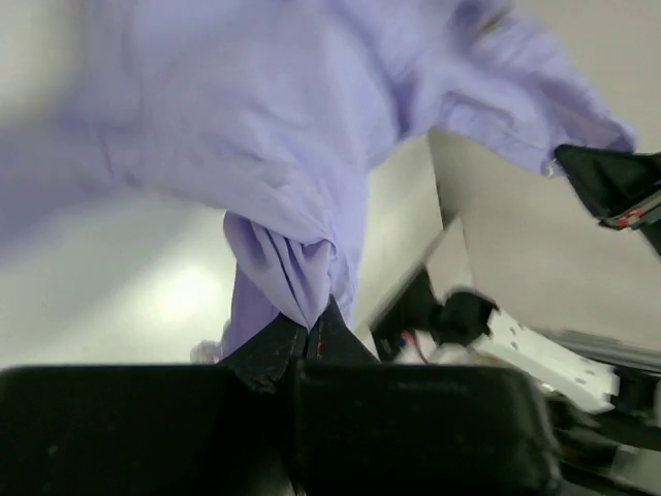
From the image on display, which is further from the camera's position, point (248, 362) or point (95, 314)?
point (95, 314)

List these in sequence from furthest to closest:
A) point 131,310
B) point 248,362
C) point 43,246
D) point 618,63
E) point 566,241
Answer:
point 566,241, point 618,63, point 131,310, point 43,246, point 248,362

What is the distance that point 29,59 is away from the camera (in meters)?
0.28

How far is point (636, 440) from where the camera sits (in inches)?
21.62

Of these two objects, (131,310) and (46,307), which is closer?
(46,307)

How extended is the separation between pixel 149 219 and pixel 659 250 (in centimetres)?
47.0

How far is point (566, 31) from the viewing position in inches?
24.43

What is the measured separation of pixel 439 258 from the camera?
81.9 cm

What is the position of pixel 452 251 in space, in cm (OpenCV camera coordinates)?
(26.2, 0.0, 86.8)

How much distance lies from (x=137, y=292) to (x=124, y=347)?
0.155 ft

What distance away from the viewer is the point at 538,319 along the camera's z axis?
896 mm

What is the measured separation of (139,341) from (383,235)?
1.345ft

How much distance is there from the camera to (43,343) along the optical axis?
29.4 centimetres

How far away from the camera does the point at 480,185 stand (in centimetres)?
82.9

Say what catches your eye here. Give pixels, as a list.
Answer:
- fabric (280, 154)

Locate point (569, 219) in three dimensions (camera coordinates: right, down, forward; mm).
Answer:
(446, -60, 751)

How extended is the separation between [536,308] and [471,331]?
381 millimetres

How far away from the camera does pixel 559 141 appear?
0.39m
